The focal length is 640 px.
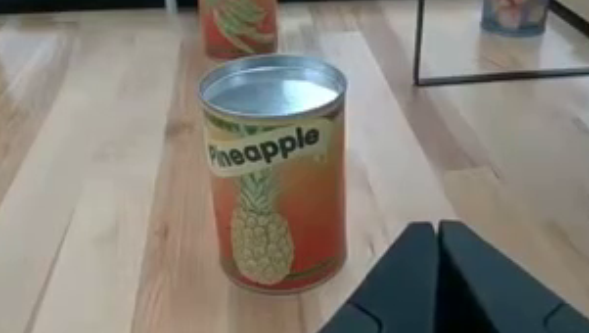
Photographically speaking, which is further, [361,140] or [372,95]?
[372,95]

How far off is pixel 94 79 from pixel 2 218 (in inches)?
7.97

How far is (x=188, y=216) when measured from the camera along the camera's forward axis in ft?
1.27

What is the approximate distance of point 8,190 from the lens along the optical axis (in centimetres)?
41.9

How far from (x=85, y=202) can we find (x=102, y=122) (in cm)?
10.6

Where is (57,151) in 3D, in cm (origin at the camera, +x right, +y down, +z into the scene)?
(-16.1, -1.1, 45.8)

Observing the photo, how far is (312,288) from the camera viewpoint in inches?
12.87

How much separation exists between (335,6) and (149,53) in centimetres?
22.7

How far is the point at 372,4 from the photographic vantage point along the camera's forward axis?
28.38 inches

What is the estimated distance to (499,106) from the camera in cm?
49.0

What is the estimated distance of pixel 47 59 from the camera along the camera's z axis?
606 millimetres

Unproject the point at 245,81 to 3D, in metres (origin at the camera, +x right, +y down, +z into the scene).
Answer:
(-0.023, -0.041, 0.310)

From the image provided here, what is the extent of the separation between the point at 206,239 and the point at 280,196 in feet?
0.27

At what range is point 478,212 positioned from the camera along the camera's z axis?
1.226 ft

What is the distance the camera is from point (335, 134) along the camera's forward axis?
297 mm

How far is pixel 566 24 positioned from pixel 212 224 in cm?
47.6

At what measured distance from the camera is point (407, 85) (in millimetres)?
533

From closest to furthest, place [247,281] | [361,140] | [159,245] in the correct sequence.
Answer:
[247,281] → [159,245] → [361,140]

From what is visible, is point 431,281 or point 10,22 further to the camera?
point 10,22

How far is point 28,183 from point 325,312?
22.4cm

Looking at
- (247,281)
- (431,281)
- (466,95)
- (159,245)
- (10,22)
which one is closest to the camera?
(431,281)

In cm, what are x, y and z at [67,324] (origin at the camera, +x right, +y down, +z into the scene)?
(-10.5, 7.4, 31.5)

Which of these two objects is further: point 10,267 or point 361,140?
point 361,140
